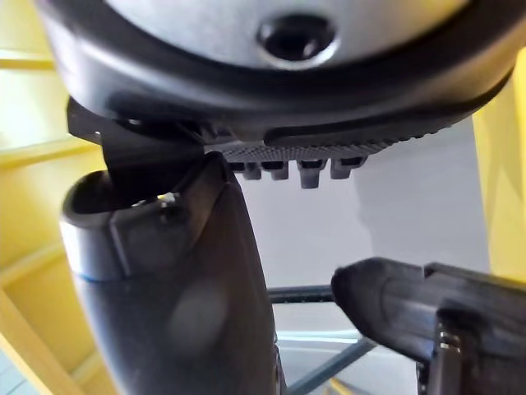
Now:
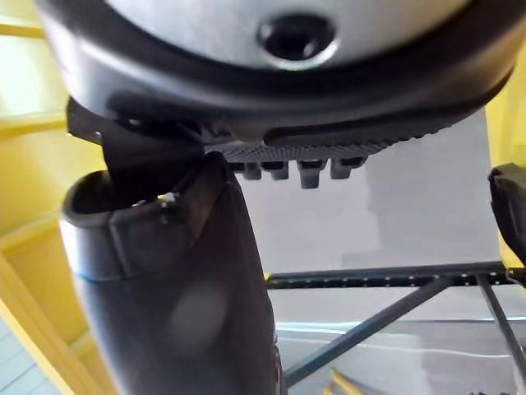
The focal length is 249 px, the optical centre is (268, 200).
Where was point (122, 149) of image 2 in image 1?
on the gripper
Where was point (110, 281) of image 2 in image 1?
on the gripper
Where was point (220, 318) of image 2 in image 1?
on the gripper
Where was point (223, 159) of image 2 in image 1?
on the gripper
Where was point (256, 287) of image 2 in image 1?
on the gripper
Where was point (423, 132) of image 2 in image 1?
on the gripper
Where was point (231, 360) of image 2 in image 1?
on the gripper
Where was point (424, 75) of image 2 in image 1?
on the gripper
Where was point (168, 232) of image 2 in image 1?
on the gripper
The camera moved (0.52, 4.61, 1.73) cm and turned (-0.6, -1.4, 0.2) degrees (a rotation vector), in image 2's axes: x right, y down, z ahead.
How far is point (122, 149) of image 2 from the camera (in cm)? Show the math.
Match in image 1: it moves with the camera, so can't triangulate
Depth ~ 6.3 cm
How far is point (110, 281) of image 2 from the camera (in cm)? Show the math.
Match in image 1: it moves with the camera, so can't triangulate
Depth ~ 5.1 cm
